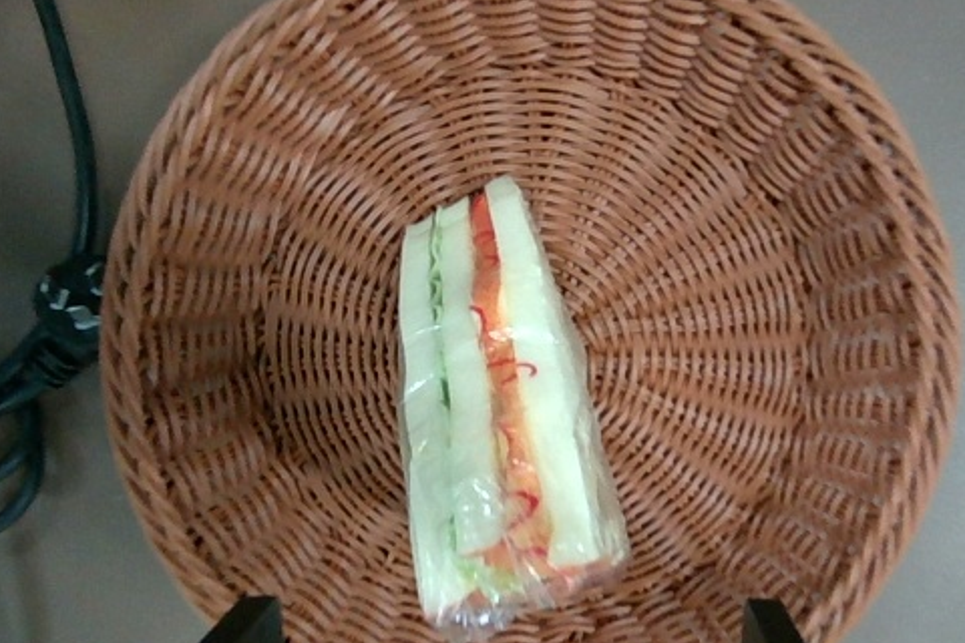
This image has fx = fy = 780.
Carrying the sandwich to the basket at (813, 272) means a horizontal move to the right in the frame.
The vertical direction in the image that takes the gripper away from the sandwich is down.
Vertical direction in the photo, the basket at (813, 272) to the sandwich: down.
